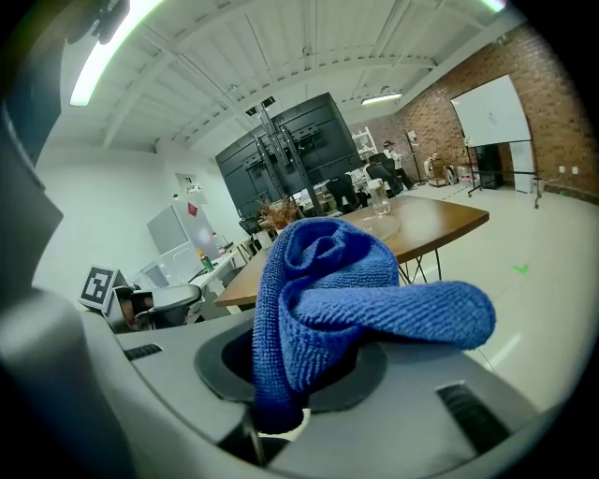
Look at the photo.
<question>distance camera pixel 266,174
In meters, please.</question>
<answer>It's roughly 1.113 meters from the lens.</answer>
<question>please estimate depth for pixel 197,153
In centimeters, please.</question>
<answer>It's about 224.6 centimeters away.</answer>
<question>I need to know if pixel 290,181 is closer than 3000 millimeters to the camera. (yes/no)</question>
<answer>yes</answer>
